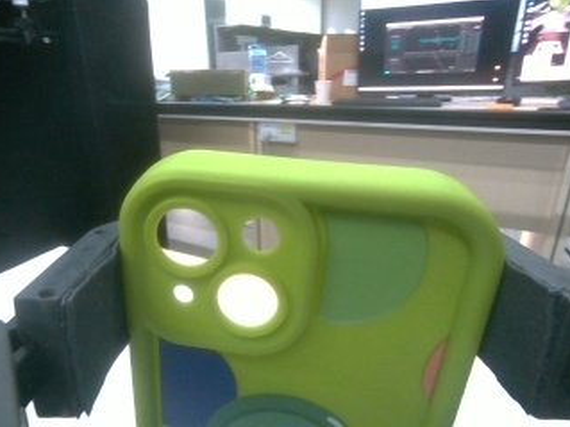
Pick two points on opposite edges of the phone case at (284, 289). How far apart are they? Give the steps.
Actual size: about 7.8 cm
Opposite edges: (125, 289), (495, 289)
Apparent size = 495 - 125 = 370 px
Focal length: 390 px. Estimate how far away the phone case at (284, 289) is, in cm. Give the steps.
Depth = focal length * actual size / apparent size = 390 * 7.8 / 370 = 8.2 cm
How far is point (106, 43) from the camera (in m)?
1.347
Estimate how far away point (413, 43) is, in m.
1.647
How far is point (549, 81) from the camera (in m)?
1.474
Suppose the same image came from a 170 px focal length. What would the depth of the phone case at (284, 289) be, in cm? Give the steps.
Depth = focal length * actual size / apparent size = 170 * 7.8 / 370 = 3.6 cm
